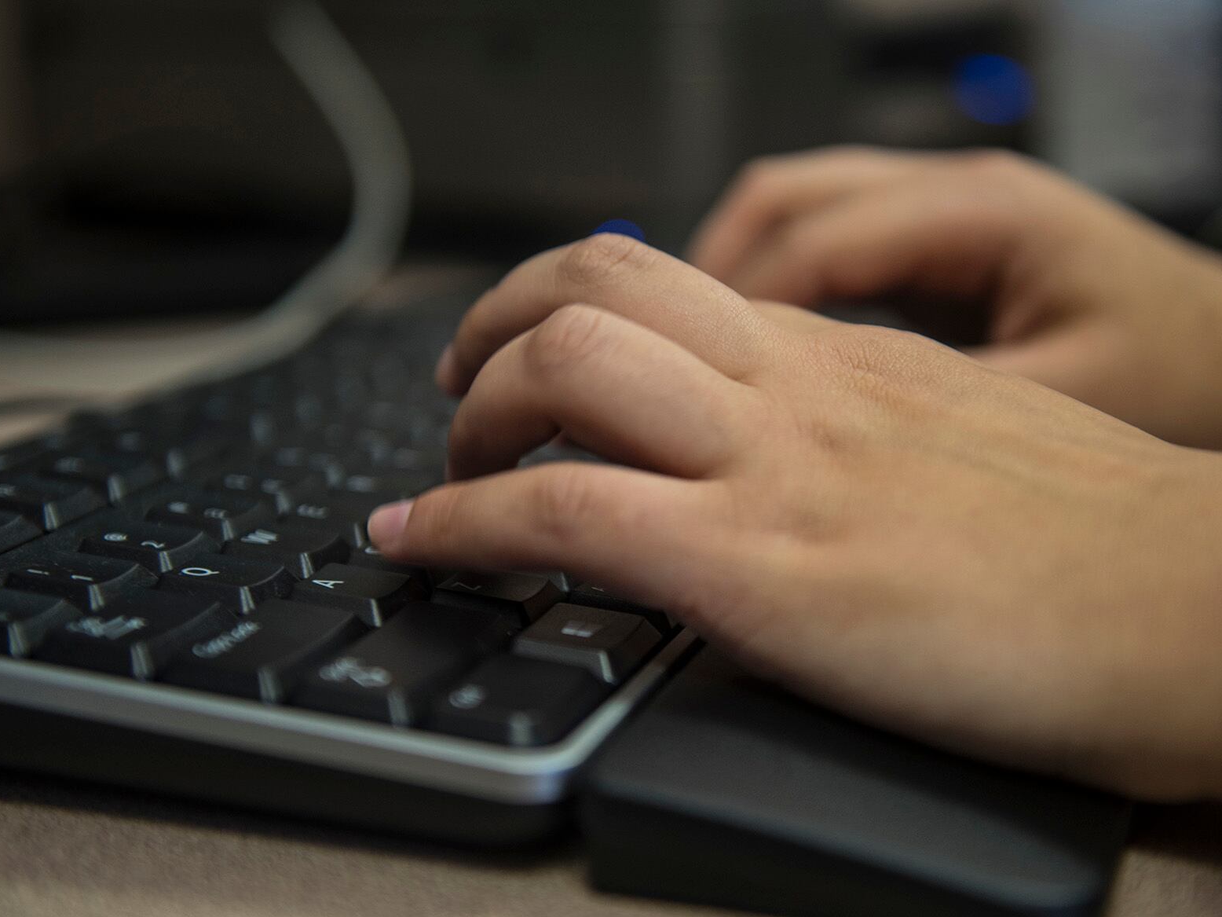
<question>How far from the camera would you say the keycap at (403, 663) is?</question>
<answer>26.0 cm, roughly.</answer>
